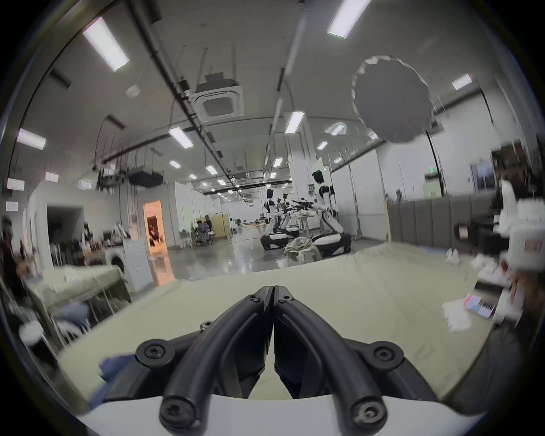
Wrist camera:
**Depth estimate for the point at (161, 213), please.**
21.1 feet

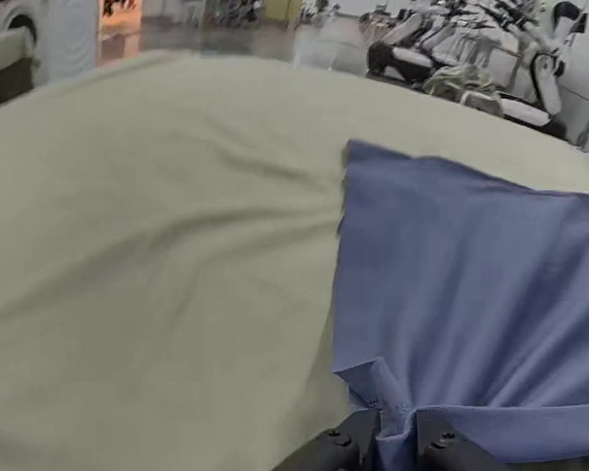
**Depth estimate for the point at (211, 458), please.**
0.5 feet

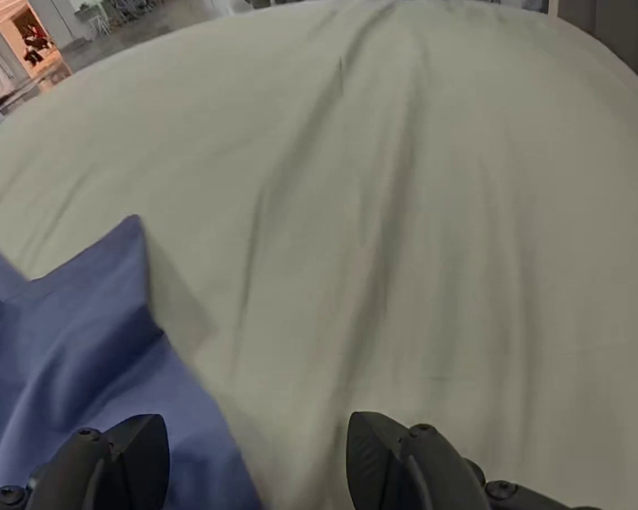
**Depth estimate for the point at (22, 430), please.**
0.3 feet

